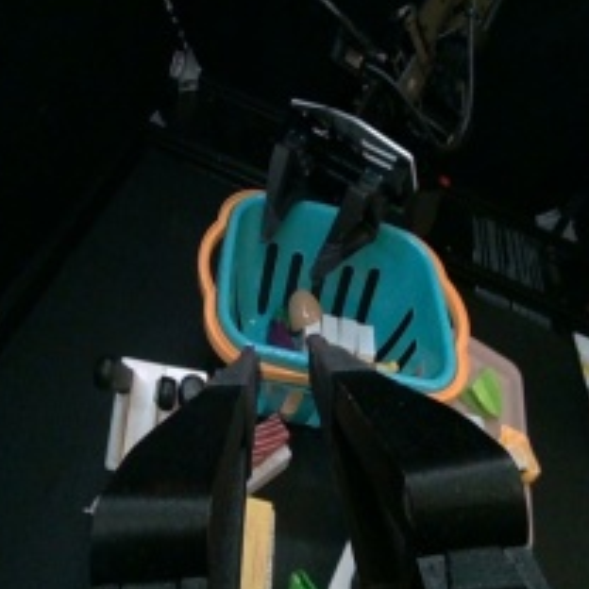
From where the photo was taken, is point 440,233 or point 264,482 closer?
point 264,482

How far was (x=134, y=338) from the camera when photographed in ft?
1.591

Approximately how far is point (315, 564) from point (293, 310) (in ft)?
0.682

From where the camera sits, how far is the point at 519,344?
2.106ft

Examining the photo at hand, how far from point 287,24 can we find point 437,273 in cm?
41.6

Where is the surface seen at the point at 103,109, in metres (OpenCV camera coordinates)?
(-0.250, -0.182, 0.567)

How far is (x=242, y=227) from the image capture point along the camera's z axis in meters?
0.490

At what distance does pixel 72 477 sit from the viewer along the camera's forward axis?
1.289ft

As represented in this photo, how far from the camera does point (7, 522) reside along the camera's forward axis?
14.20 inches

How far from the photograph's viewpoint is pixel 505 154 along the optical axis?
2.507ft

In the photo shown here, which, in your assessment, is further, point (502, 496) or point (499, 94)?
point (499, 94)

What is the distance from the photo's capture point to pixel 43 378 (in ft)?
1.426

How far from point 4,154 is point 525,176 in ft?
2.536

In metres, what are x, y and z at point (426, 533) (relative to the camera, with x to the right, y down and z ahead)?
(0.021, 0.029, 0.072)

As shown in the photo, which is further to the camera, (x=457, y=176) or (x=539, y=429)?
(x=457, y=176)

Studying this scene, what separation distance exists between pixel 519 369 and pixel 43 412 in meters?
0.583

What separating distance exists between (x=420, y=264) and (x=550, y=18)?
0.375 metres

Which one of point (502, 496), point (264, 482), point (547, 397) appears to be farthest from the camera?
point (547, 397)

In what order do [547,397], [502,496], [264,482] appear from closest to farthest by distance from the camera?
[502,496], [264,482], [547,397]

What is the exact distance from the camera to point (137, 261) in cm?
54.3

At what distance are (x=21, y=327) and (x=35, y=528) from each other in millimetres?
169

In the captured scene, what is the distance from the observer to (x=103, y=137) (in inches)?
22.87

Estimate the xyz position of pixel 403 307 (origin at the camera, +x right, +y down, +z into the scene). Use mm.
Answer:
(129, 11, 532)
